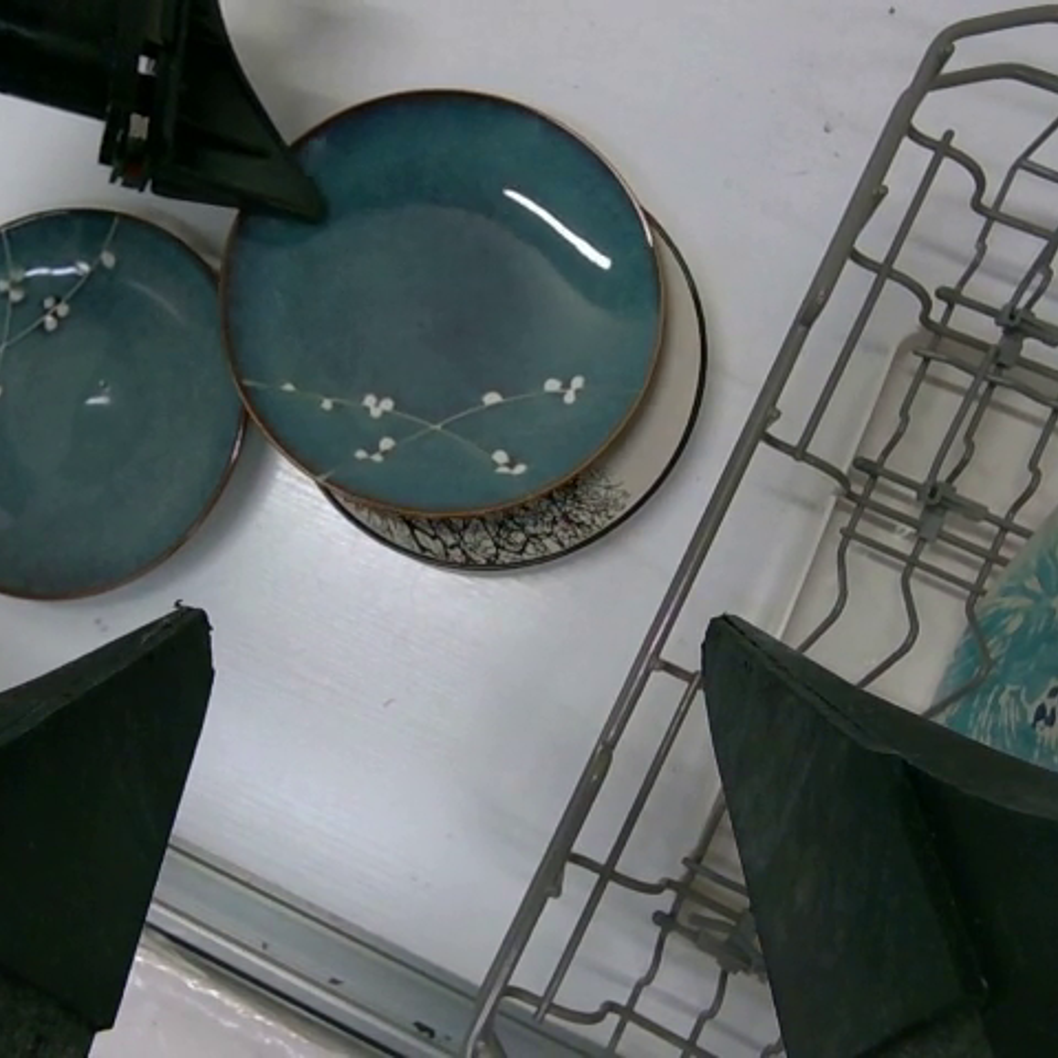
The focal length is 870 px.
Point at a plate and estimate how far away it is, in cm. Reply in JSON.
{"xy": [446, 347], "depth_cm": 43.6}
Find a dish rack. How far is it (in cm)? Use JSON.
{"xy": [979, 342], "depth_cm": 37.5}
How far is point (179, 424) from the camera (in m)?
0.457
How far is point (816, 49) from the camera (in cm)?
45.0
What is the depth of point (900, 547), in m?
0.375
